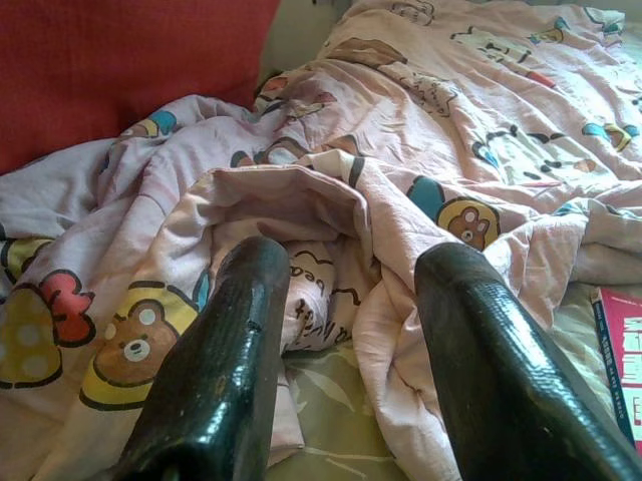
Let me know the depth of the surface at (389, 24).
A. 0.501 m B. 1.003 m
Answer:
B.
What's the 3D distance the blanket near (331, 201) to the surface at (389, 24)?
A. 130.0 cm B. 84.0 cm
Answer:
B.
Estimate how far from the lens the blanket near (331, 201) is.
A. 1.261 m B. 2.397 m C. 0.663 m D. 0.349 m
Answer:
D.
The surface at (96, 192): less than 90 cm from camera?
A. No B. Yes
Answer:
B.
